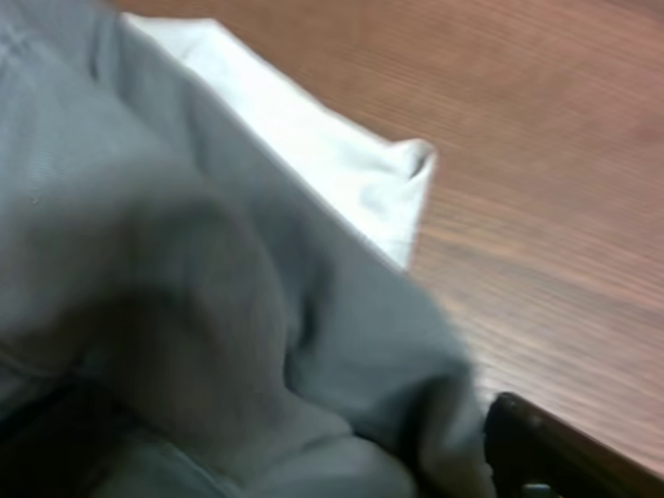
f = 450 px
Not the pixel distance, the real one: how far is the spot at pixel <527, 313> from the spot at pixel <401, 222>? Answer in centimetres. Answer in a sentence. The distance of the spot at pixel <527, 313> from the spot at pixel <401, 222> is about 6.5 centimetres.
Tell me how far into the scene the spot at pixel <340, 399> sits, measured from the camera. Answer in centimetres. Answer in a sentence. Relative to the camera, the spot at pixel <340, 399> sits at a depth of 15.6 centimetres.
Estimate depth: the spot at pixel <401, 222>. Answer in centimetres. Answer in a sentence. The distance between the lens and the spot at pixel <401, 222> is 20.1 centimetres.
